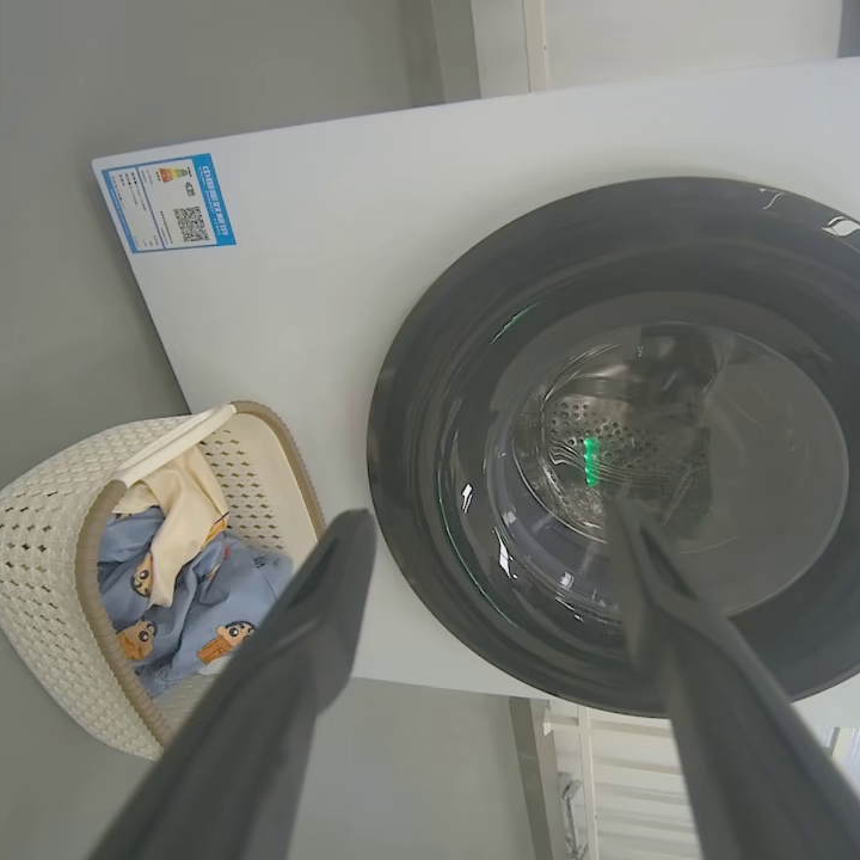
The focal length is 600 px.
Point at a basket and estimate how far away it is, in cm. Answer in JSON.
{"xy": [37, 529], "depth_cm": 36.0}
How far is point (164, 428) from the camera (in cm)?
41.3
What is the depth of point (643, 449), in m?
0.51
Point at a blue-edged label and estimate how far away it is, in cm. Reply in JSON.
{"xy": [165, 192], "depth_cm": 45.7}
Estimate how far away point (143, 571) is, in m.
0.44
